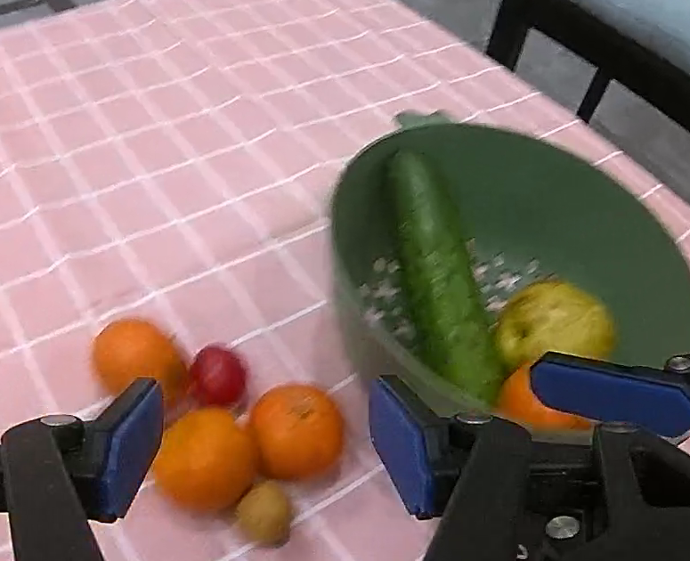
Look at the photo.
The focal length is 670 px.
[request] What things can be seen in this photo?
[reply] There is a green colander holding a cucumber, a yellow-green fruit and an orange fruit, with more orange fruits, a small red one and a small brown one on a pink checked tablecloth, and part of a chair behind.
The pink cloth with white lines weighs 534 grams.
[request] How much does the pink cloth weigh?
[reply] The pink cloth weighs 534 grams.
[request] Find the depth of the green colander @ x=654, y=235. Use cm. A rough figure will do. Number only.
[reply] 34
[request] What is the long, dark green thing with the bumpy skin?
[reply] It is a cucumber.
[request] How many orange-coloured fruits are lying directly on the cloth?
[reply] There are three orange-coloured fruits on the cloth.
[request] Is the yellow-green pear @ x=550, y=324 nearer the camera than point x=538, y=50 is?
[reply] yep
